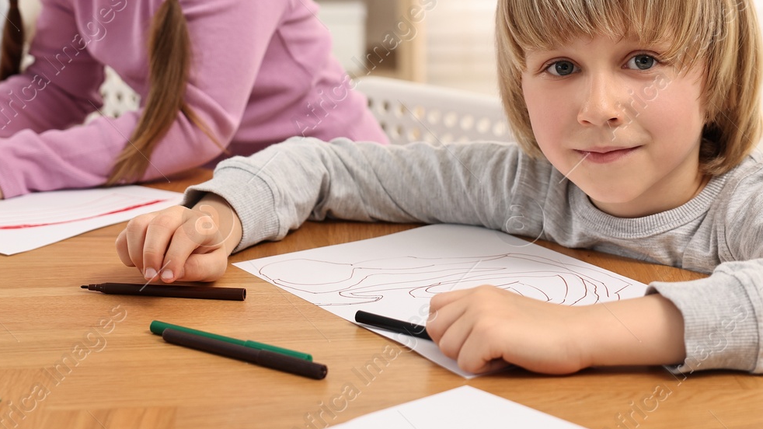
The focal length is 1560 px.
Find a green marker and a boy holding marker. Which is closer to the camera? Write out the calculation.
Green marker: at (226, 339), depth ~ 103.7 cm
Boy holding marker: at (595, 172), depth ~ 116.1 cm
Depths: 103.7 < 116.1
Answer: green marker
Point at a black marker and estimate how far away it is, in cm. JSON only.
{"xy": [168, 291], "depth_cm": 113.8}
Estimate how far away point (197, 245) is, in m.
1.172
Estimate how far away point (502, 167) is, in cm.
128.4
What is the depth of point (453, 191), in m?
1.291
